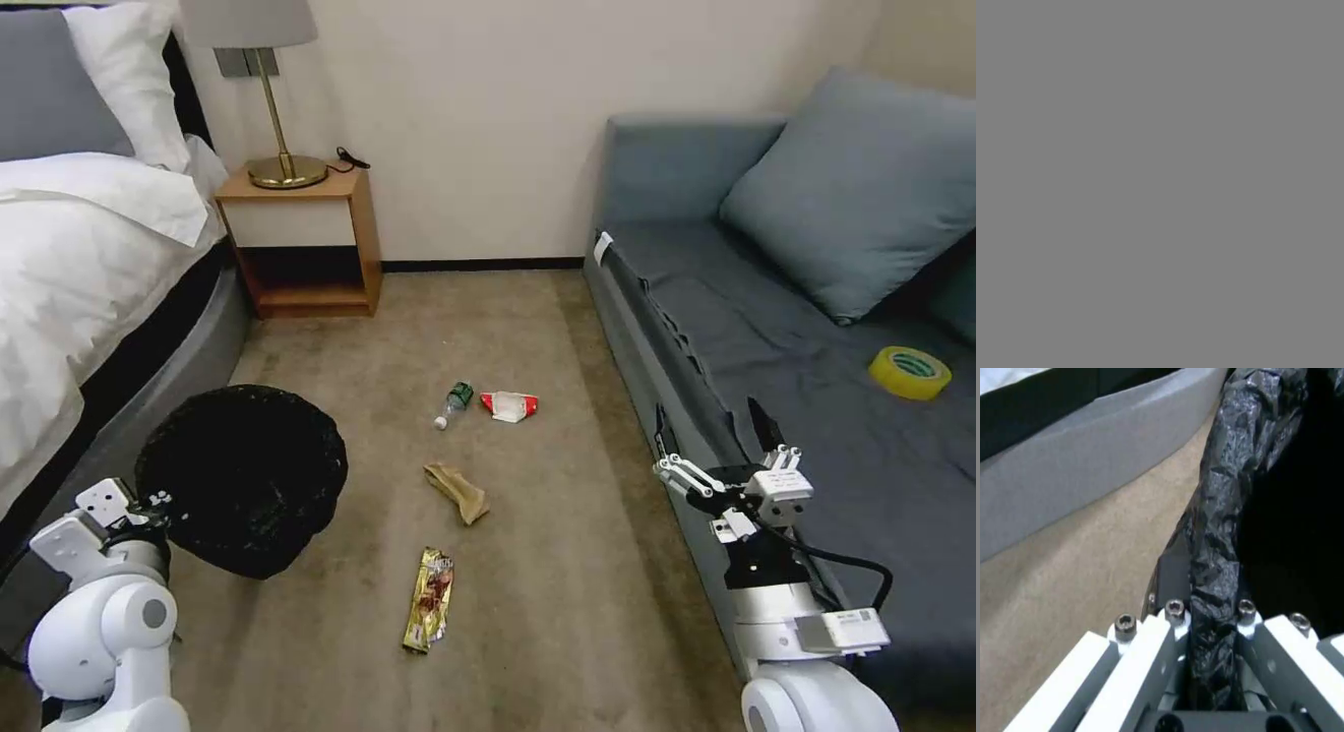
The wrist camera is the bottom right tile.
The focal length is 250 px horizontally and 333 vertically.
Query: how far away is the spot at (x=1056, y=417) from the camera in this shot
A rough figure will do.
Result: About 45 centimeters
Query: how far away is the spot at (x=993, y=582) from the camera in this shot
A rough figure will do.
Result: About 48 centimeters
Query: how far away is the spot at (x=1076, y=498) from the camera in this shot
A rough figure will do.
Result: About 58 centimeters
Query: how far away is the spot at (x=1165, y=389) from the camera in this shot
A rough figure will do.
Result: About 62 centimeters
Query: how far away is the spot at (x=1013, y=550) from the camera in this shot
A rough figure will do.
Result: About 52 centimeters
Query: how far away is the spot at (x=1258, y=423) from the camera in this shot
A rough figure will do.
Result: About 13 centimeters
